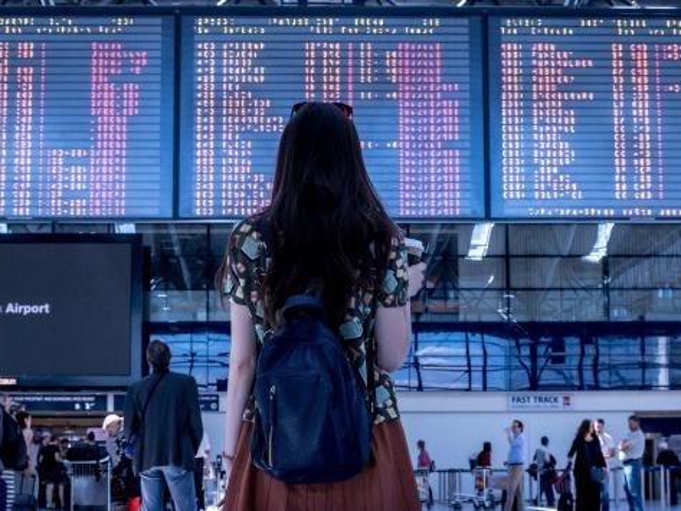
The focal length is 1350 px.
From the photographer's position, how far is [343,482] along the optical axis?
2.65 m

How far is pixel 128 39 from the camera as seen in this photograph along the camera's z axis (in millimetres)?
13915

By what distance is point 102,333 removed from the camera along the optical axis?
16621 mm

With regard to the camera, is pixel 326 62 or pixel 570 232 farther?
pixel 570 232

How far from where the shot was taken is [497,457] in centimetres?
2893

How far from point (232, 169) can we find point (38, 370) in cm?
460

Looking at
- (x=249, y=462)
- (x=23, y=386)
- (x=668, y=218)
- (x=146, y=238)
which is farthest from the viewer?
(x=146, y=238)

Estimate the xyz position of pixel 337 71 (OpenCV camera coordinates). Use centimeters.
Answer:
(-3, -186, 1369)

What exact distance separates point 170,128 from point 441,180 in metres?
2.80

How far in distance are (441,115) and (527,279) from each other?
1898 cm

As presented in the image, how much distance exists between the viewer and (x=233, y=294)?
290 centimetres

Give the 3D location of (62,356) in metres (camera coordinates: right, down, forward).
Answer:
(-3.42, 1.24, 16.63)

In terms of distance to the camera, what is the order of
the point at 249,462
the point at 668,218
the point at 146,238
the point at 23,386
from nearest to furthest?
the point at 249,462
the point at 668,218
the point at 23,386
the point at 146,238

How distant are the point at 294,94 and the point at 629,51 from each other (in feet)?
11.5

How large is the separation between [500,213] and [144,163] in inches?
143

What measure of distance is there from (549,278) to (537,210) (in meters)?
19.1

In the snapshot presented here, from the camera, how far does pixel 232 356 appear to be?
9.48 feet

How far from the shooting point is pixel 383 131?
1364 centimetres

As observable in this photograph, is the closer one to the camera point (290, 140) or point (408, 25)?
point (290, 140)

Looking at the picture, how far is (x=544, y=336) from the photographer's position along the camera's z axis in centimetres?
3185

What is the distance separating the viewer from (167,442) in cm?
841

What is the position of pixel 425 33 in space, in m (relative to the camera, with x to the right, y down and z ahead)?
(0.87, -2.28, 13.90)

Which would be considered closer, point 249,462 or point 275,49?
point 249,462
